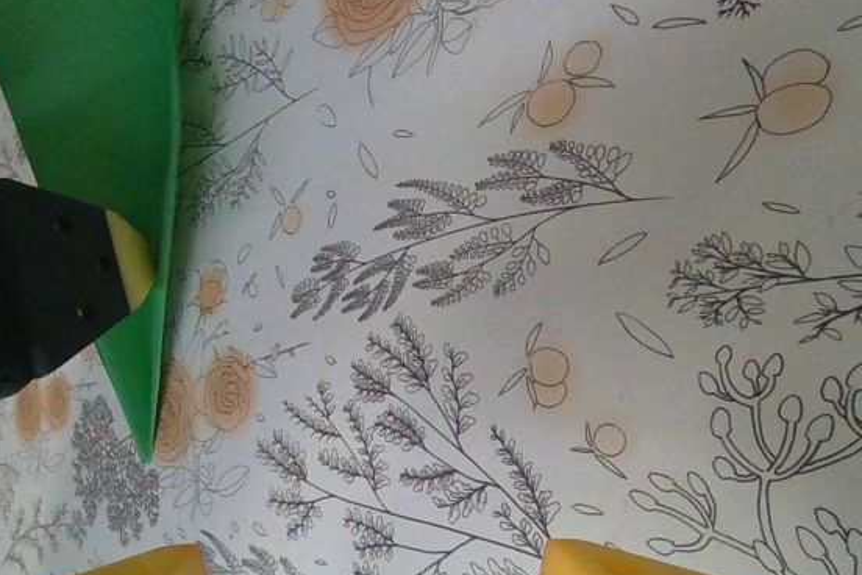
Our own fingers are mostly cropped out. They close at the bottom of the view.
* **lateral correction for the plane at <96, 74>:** Left
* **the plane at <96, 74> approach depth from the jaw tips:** 17.7 cm
